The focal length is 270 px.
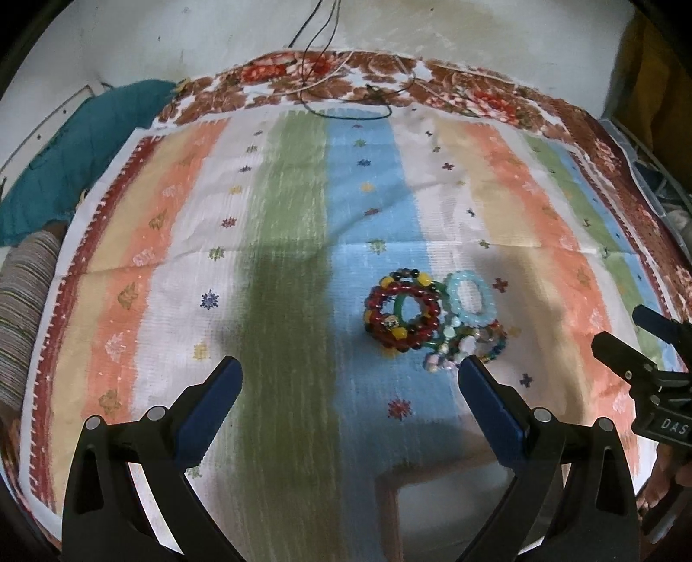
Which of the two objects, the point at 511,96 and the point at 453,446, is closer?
the point at 453,446

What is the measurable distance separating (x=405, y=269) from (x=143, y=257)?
34.2 cm

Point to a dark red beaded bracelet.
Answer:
(392, 309)

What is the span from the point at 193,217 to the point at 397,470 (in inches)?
15.28

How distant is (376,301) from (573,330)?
0.272 meters

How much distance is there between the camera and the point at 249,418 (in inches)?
7.84

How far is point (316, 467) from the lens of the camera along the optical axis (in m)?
0.182

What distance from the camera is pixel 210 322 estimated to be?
9.63 inches

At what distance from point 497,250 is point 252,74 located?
31.22 inches

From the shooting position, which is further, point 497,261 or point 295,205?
point 295,205

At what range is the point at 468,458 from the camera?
0.190 meters

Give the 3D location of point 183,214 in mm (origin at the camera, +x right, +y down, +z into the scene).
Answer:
(-243, -103, 322)

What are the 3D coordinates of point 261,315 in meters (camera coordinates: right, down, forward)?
(-0.089, 0.030, 0.254)

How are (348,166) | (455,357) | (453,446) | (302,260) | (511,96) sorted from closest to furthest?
(453,446), (455,357), (302,260), (348,166), (511,96)

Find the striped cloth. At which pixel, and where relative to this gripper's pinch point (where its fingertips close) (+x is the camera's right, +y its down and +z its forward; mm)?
(277, 208), offset (-96, -136, 200)

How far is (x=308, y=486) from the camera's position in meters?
0.171

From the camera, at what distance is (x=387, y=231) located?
0.314 metres

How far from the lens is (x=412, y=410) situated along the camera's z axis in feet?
0.706

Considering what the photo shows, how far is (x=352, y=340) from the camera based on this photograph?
0.813ft
